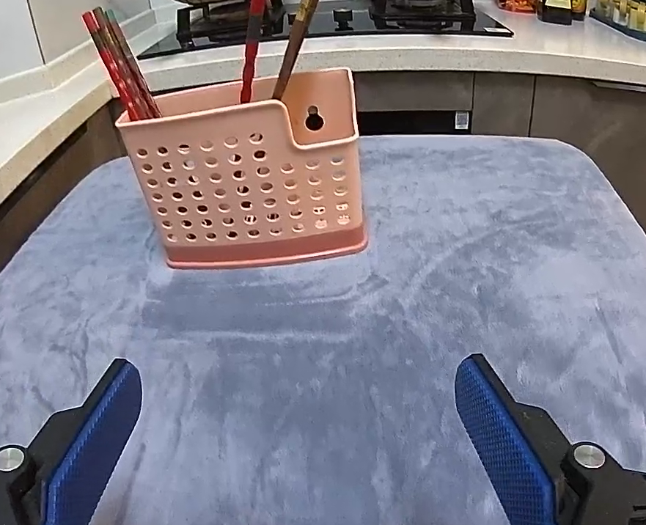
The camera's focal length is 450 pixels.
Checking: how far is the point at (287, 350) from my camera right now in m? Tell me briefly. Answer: About 0.318 metres from the camera.
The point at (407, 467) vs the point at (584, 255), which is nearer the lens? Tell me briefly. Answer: The point at (407, 467) is closer to the camera.
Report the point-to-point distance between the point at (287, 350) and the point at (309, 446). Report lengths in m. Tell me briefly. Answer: About 0.079 metres.
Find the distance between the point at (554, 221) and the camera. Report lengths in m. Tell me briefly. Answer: The camera is 0.399 metres from the point at (554, 221).
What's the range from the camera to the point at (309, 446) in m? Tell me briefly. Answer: 0.259 metres or so.
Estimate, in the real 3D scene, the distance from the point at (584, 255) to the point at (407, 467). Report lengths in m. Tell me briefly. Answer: Around 0.249 metres, point to point.
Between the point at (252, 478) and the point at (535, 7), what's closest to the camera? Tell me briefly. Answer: That would be the point at (252, 478).
